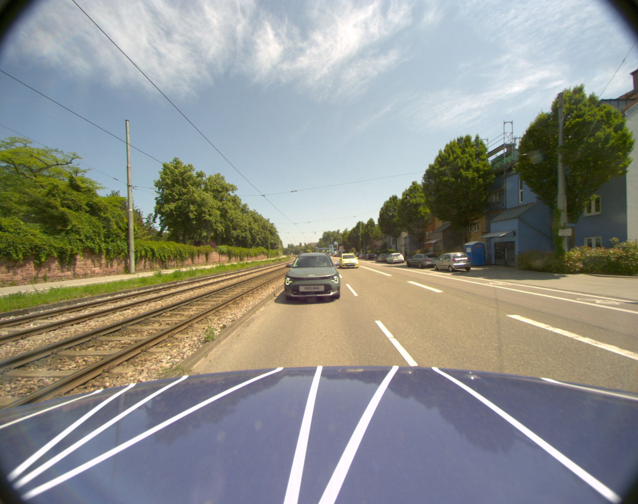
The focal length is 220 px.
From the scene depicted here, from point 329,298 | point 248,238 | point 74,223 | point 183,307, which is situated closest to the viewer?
point 329,298

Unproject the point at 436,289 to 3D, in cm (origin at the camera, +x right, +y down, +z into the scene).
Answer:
(482, 142, 926)

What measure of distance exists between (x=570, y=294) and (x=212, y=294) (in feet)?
46.5

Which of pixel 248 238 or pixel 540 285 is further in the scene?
pixel 248 238

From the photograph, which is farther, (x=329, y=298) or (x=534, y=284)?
(x=534, y=284)

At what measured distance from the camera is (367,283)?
1173 cm

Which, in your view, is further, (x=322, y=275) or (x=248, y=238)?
(x=248, y=238)

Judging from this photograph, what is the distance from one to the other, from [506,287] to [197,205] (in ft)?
127

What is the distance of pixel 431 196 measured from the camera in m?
24.4

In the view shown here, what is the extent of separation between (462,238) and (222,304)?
30.2m

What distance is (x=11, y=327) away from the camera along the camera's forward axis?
550cm

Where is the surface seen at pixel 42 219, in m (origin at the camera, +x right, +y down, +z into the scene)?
(-15.53, -1.96, 12.55)

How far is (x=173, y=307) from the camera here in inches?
302

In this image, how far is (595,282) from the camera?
10.9m

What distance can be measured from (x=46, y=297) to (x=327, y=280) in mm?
9658

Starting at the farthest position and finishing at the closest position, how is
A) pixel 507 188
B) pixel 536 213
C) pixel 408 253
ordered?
1. pixel 408 253
2. pixel 507 188
3. pixel 536 213

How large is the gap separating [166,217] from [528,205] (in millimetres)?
42348

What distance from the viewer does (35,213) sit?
12304 mm

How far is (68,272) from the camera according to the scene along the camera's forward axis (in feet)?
42.8

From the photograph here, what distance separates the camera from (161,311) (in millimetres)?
7210

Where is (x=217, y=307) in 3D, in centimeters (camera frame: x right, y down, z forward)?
(-350, 180, 764)

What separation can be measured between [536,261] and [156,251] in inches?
1144

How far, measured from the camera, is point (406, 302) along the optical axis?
23.5 feet
